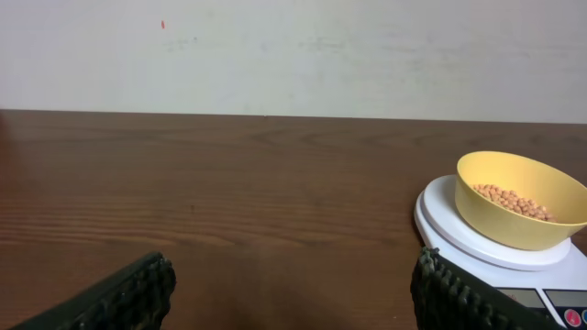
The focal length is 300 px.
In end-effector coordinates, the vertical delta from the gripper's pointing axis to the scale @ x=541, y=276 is 14.0 centimetres down.
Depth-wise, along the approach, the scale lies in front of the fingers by 13.0 centimetres.
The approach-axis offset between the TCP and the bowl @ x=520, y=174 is 22.8 centimetres.
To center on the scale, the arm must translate right.
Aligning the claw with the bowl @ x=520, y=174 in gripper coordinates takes 25.6 centimetres right and 8.6 centimetres down.
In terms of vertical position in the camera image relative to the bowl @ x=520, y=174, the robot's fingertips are further down.
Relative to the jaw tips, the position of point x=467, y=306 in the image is lower.
